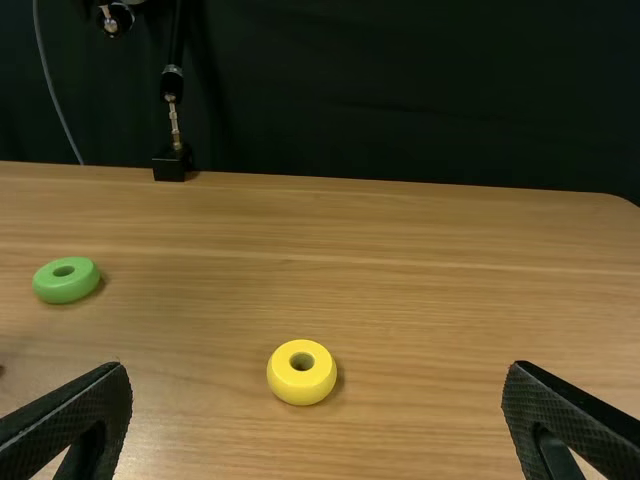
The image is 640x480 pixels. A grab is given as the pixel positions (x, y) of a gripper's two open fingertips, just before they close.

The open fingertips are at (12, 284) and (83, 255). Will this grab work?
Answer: No

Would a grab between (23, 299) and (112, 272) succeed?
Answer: Yes

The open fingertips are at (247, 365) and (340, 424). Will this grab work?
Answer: Yes

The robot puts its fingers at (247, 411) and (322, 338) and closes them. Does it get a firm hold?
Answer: Yes

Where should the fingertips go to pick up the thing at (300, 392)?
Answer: [[252, 377], [351, 381]]

